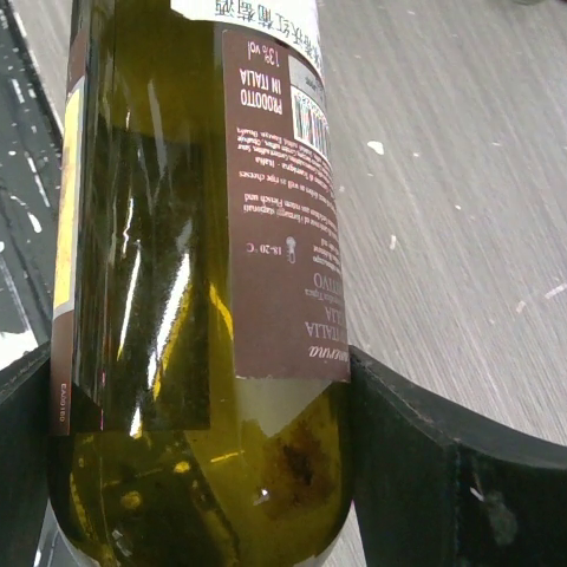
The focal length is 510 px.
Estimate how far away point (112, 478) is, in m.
0.093
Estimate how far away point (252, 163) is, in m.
0.108
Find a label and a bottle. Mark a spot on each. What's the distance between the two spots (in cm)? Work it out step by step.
Label: at (291, 331), depth ≈ 10.2 cm
Bottle: at (200, 469), depth ≈ 9.1 cm
Offset in the image plane ≈ 3.0 cm
Depth offset = 10.2 - 9.1 = 1.1 cm
Total distance = √(offset in the image plane² + depth offset²) = √(3.0² + 1.1²) = 3.2 cm
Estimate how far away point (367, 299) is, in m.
0.337
